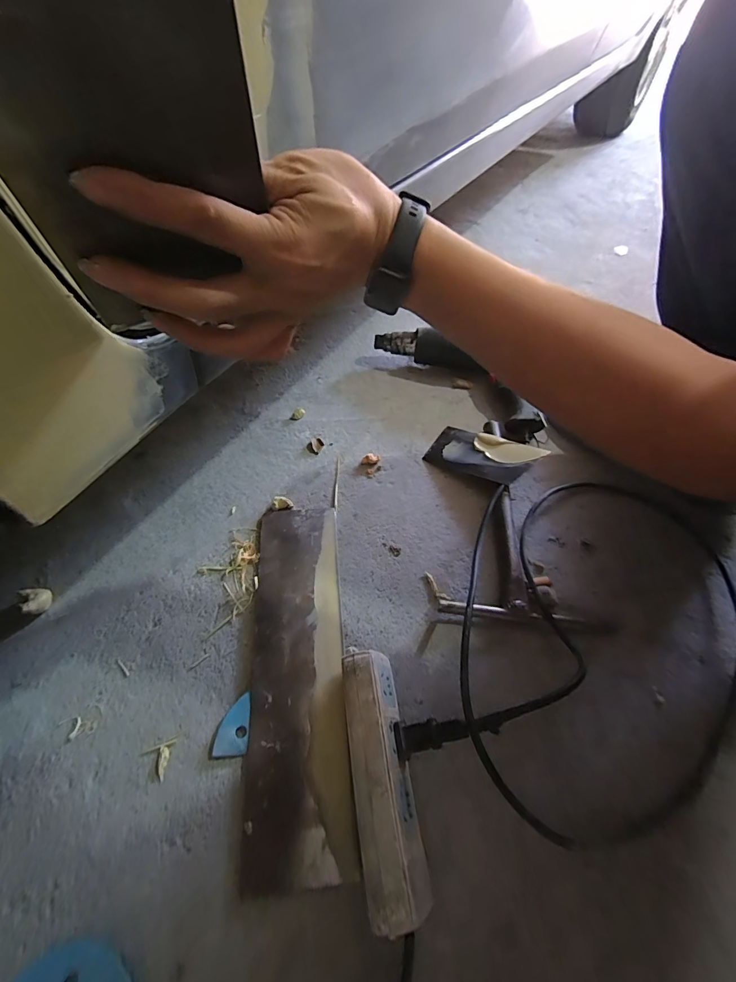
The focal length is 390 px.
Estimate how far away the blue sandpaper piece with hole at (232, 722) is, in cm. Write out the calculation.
Opposite edges: (245, 692), (233, 758)
Actual span ~ 6.1 cm
Apparent span = sqrt((245 - 233)**2 + (758 - 692)**2) = 67 px
Distance from the camera = focal length * actual span / apparent span = 390 * 6.1 / 67 = 35.5 cm
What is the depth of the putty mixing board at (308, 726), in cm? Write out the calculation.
Opposite edges: (301, 511), (298, 890)
Actual span ~ 38.0 cm
Apparent span = sqrt((301 - 298)**2 + (890 - 511)**2) = 379 px
Distance from the camera = focal length * actual span / apparent span = 390 * 38.0 / 379 = 39.1 cm
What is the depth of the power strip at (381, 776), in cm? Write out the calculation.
Opposite edges: (367, 651), (405, 935)
Actual span ~ 23.1 cm
Apparent span = sqrt((405 - 367)**2 + (935 - 651)**2) = 287 px
Distance from the camera = focal length * actual span / apparent span = 390 * 23.1 / 287 = 31.4 cm
